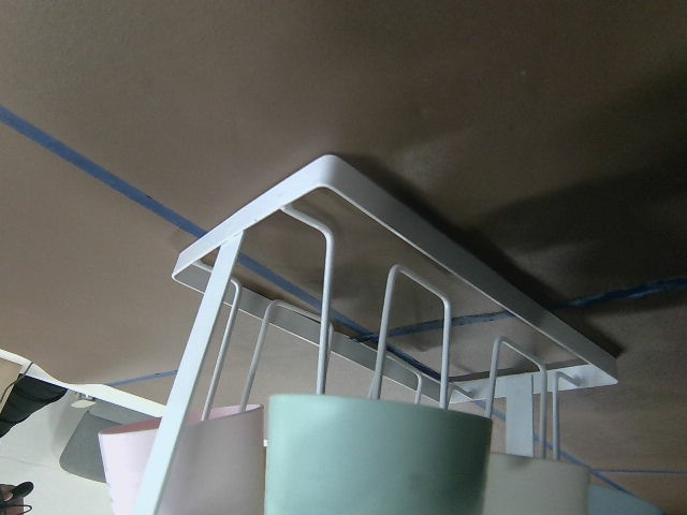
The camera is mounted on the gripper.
Question: Would the spot at pixel x=362, y=77 be more than 30 cm from the camera in this shot? Yes or no?
Answer: no

Question: In the actual world, the spot at pixel x=338, y=221 is how far from the spot at pixel x=77, y=294 (centimeters)? Roughly is fine. Digits only.
Answer: 22

Question: Compute the depth of the spot at pixel x=272, y=359 in camera coordinates. Report lengths in centimeters. Roughly is fine. Digits only.
Answer: 40

Question: Tell me if the spot at pixel x=77, y=294 is farther away than the spot at pixel x=57, y=122. Yes or no?
Answer: yes

